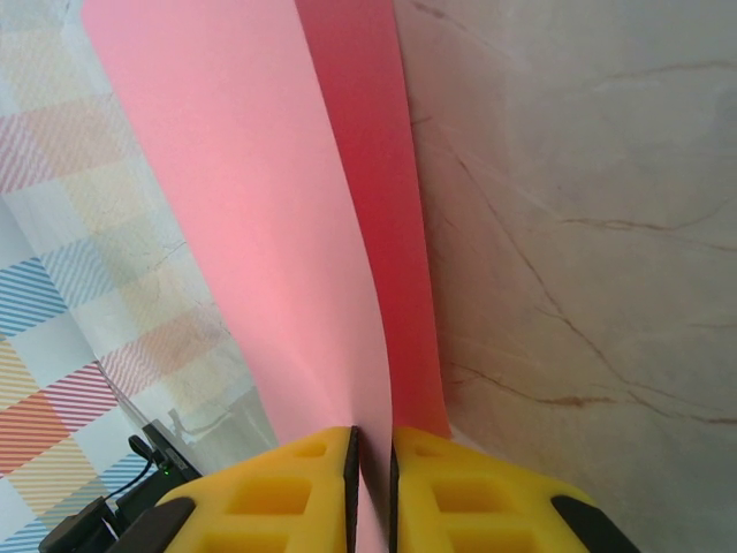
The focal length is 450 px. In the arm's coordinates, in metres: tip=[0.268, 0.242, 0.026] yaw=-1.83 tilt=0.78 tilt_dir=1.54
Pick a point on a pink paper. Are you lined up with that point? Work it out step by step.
Pink paper: pixel (351, 33)
Going straight down, the gripper lands at: (370, 448)
Error right in the image ≈ -0.013 m
Error up in the image ≈ 0.074 m
Image right, in the arm's axes = (cos(yaw), sin(yaw)) = (cos(-1.83), sin(-1.83)) = (-0.256, -0.967)
Image up, in the arm's axes = (-sin(yaw), cos(yaw)) = (0.967, -0.256)
Move = error right * image right + error up * image up = -0.013 * (-0.256, -0.967) + 0.074 * (0.967, -0.256) = (0.075, -0.006) m
Target = tip + move = (0.268, 0.242) + (0.075, -0.006) = (0.343, 0.236) m
Distance to move = sqrt(0.075^2 + (-0.006)^2) = 0.075 m
Lined up (within 0.02 m)? 0.075 >= 0.02, so no
